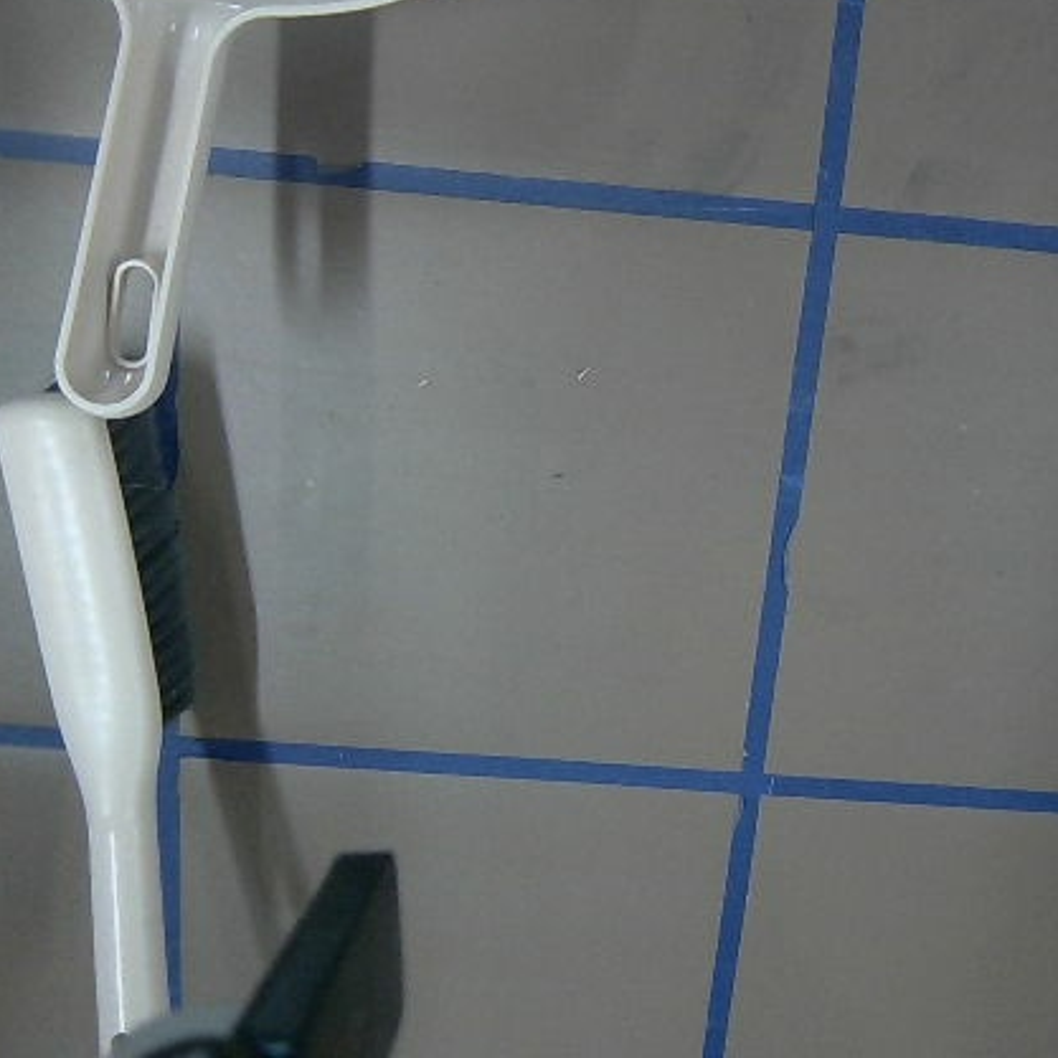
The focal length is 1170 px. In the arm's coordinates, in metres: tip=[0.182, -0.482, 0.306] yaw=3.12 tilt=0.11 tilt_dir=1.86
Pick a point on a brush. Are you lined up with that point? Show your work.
Brush: pixel (90, 480)
Spot straight below the gripper: (674, 447)
Gap right in the picture ≈ -0.201 m
Gap up in the picture ≈ 0.006 m, after correcting for the viewing angle (in raw pixels, the point is below the landing spot)
Picture right, in the arm's axes = (cos(yaw), sin(yaw)) = (cos(3.12), sin(3.12)) = (-1.000, 0.022)
Picture up, in the arm's axes = (-sin(yaw), cos(yaw)) = (-0.022, -1.000)
Move = gap right * picture right + gap up * picture up = -0.201 * (-1.000, 0.022) + 0.006 * (-0.022, -1.000) = (0.201, -0.010) m
Goal = tip + move = (0.182, -0.482) + (0.201, -0.010) = (0.383, -0.492) m
Length of the move = sqrt(0.201^2 + (-0.010)^2) = 0.201 m
Lined up (within 0.02 m)? 0.201 >= 0.02, so no
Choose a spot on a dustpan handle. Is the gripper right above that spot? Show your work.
Dustpan handle: pixel (117, 333)
Spot straight below the gripper: (674, 447)
Gap right in the picture ≈ -0.174 m
Gap up in the picture ≈ 0.057 m
Picture right, in the arm's axes = (cos(yaw), sin(yaw)) = (cos(3.12), sin(3.12)) = (-1.000, 0.022)
Picture up, in the arm's axes = (-sin(yaw), cos(yaw)) = (-0.022, -1.000)
Move = gap right * picture right + gap up * picture up = -0.174 * (-1.000, 0.022) + 0.057 * (-0.022, -1.000) = (0.173, -0.061) m
Goal = tip + move = (0.182, -0.482) + (0.173, -0.061) = (0.355, -0.543) m
Length of the move = sqrt(0.173^2 + (-0.061)^2) = 0.183 m
Lined up (within 0.02 m)? 0.183 >= 0.02, so no
